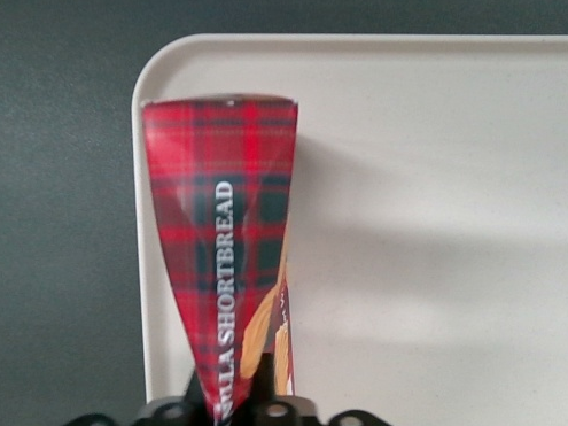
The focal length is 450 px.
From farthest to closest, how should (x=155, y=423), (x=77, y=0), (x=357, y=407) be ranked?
(x=357, y=407), (x=77, y=0), (x=155, y=423)

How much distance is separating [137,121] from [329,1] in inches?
4.30

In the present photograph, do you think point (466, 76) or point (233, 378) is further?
point (466, 76)

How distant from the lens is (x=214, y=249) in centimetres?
11.5

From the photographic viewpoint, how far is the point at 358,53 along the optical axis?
22.0cm

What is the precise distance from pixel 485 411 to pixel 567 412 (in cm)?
4.5

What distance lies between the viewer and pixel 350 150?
22.3 centimetres

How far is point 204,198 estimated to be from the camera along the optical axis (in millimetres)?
115

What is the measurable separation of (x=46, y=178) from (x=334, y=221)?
14.4 centimetres

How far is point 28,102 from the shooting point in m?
0.21

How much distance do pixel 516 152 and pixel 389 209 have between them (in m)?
0.07

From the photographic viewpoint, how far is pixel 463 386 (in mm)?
237

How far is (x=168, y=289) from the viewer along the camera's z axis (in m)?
0.22

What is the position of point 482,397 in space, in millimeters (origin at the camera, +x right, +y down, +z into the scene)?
(107, 99, 239)

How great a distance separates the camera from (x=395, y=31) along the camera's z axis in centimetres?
22.2

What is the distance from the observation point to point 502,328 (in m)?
0.24

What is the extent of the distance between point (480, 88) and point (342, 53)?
7.1 centimetres

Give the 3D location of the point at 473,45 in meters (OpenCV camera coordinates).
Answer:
(0.092, -0.082, 0.224)

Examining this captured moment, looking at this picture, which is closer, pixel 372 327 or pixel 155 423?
pixel 155 423

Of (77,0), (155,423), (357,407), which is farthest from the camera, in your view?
(357,407)

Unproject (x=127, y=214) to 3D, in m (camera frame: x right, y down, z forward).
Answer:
(-0.078, 0.001, 0.218)

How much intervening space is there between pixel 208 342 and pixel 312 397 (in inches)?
5.28

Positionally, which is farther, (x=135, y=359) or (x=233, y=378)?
(x=135, y=359)
